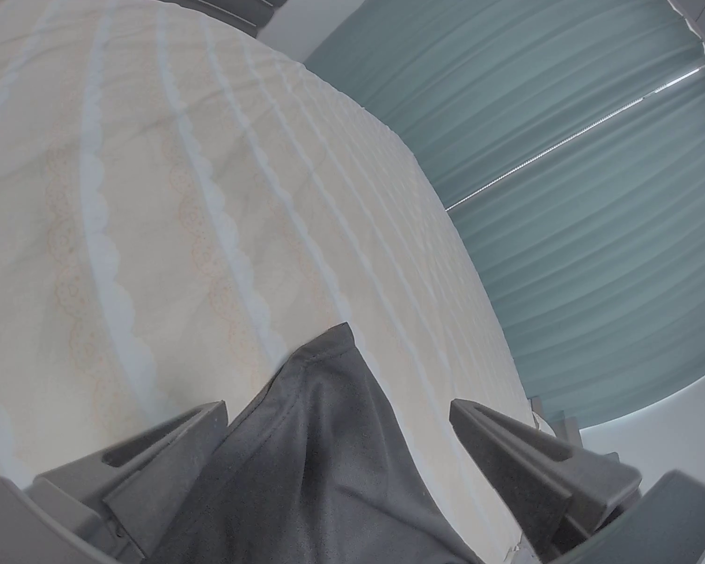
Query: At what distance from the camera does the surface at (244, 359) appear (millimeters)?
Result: 126 mm.
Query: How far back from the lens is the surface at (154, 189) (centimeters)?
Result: 11.7 cm.
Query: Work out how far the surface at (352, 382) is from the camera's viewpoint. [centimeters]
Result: 16.6 cm.
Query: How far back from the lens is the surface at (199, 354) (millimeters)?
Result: 108 mm.
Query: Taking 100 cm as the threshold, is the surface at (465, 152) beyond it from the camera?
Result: Yes.
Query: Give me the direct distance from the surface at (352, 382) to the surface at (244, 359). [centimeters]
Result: 7.8 cm.
